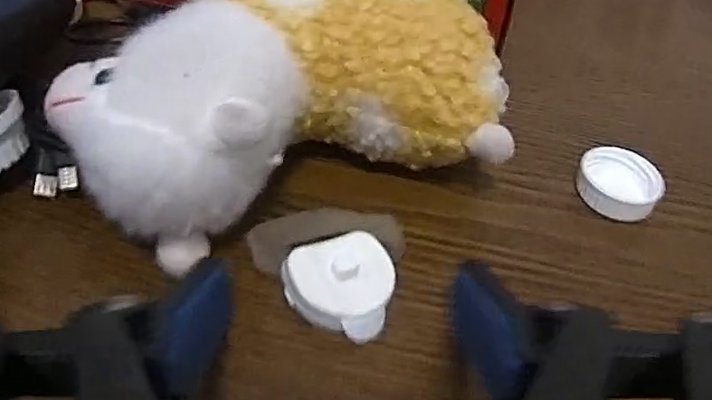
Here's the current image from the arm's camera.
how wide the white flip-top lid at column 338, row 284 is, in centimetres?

2.8 cm

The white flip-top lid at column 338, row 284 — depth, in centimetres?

16.4 cm

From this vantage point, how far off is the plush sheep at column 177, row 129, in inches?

6.1 in

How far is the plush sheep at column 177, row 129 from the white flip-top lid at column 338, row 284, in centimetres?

5.5 cm

